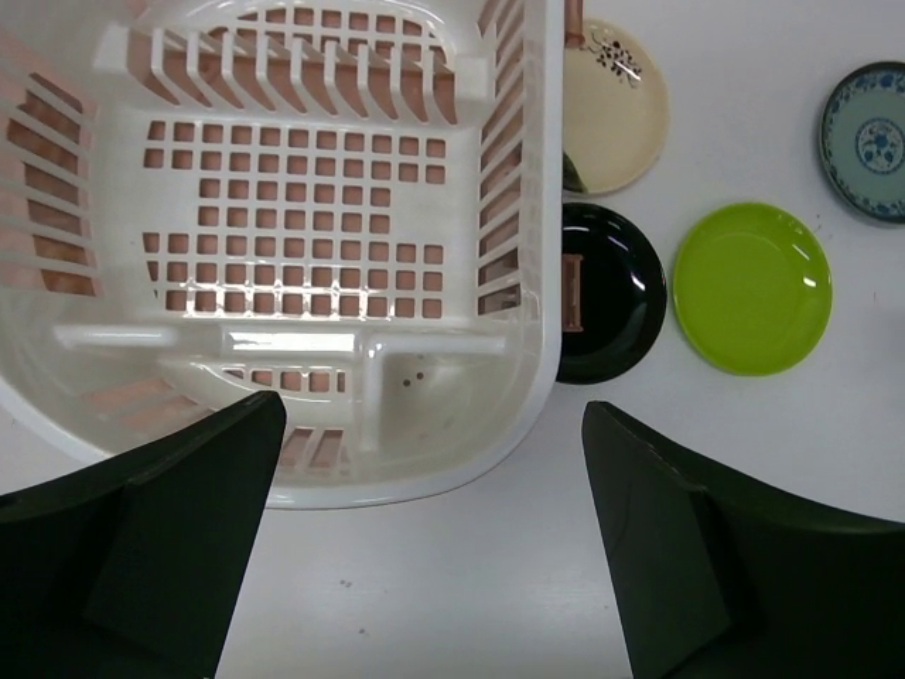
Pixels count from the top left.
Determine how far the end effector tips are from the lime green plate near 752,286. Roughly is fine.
44 cm
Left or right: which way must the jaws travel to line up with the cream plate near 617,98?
Right
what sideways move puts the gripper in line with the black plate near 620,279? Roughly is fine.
Right: 14 cm
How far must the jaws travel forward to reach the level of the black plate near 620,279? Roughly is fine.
26 cm
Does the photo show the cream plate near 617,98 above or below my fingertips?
Above
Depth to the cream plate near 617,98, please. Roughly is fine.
48 cm
